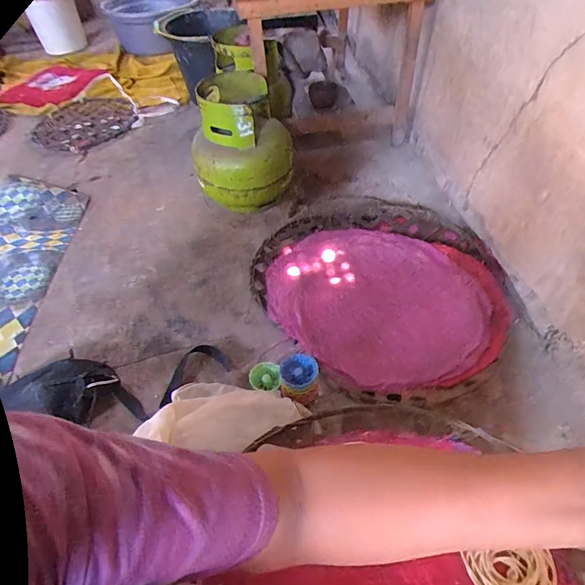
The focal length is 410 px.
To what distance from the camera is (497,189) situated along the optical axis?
89.0cm

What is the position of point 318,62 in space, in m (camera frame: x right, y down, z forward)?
(0.093, -0.817, 1.455)

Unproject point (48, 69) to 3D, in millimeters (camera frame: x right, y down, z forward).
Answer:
(-872, -799, 1464)

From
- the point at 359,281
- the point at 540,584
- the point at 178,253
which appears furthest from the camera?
the point at 178,253

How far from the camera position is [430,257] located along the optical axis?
0.910 meters

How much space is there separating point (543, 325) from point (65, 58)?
1.809 m

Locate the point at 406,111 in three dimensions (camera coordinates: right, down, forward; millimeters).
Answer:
(360, -570, 1287)

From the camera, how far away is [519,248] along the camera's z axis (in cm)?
83.6

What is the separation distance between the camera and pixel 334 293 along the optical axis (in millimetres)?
861

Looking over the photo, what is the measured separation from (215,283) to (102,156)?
0.616 metres

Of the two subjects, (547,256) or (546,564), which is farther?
(547,256)

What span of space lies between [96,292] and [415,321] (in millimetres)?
693

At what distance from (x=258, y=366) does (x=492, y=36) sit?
85.1 centimetres

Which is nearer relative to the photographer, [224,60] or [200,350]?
[200,350]

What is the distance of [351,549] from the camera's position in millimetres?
292

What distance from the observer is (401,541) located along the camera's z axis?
0.942 ft

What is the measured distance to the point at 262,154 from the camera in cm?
95.0

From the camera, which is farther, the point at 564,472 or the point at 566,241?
the point at 566,241

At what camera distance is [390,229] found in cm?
102.0

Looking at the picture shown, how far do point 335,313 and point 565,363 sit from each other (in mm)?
415

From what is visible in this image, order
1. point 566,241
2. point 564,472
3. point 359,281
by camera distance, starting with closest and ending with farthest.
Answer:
point 564,472 → point 566,241 → point 359,281

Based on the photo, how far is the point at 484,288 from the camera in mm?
850

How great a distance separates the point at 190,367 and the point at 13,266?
534mm
